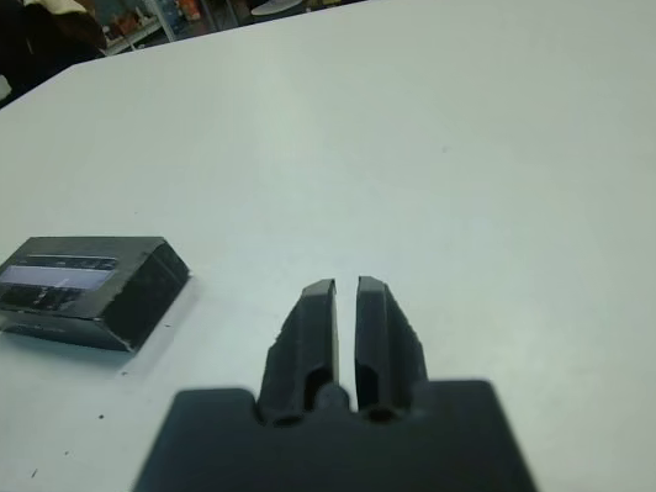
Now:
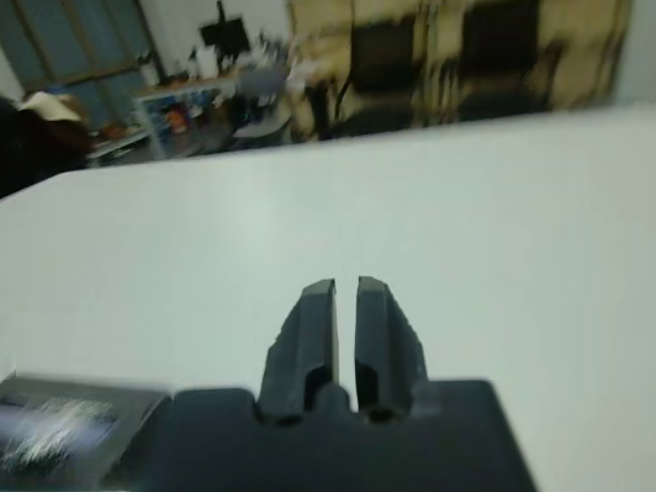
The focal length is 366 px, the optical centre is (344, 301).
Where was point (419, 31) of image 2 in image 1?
out of view
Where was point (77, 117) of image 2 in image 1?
[83, 8]
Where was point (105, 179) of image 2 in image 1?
[111, 68]
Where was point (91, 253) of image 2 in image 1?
[97, 138]
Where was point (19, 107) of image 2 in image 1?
[24, 2]
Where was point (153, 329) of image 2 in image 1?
[154, 204]
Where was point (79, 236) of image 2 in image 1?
[85, 123]
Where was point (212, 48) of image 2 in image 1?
out of view
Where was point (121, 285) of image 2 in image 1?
[124, 165]
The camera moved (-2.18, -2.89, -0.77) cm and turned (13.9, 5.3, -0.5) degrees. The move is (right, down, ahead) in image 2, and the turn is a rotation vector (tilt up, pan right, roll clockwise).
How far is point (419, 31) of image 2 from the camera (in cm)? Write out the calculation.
Same point in image 1: out of view, so can't triangulate
Depth ~ 247.9 cm
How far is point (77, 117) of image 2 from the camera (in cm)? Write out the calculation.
Same point in image 1: (83, 8)
Lens distortion: too large to triangulate
Depth ~ 202.8 cm
